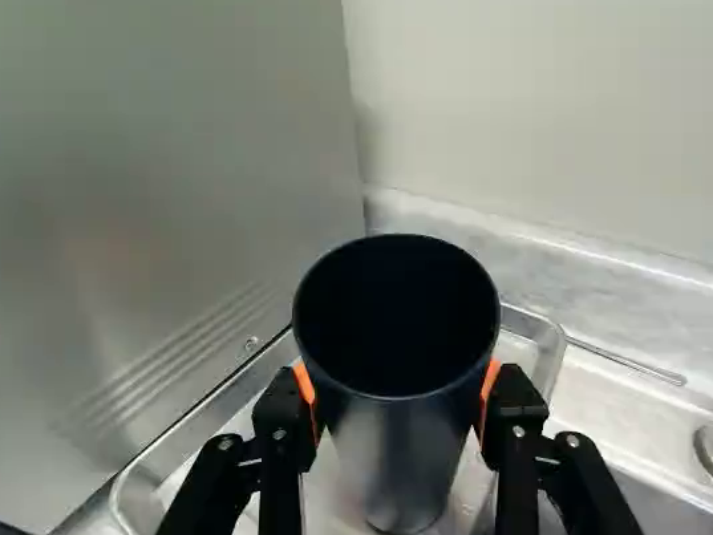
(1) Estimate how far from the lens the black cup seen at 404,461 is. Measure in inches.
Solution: 4.5
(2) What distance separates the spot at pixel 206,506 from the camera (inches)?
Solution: 3.9
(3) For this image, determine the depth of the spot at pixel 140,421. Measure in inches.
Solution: 9.0
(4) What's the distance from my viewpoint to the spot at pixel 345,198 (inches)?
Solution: 13.3
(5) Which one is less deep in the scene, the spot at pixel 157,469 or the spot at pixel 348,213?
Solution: spot at pixel 157,469
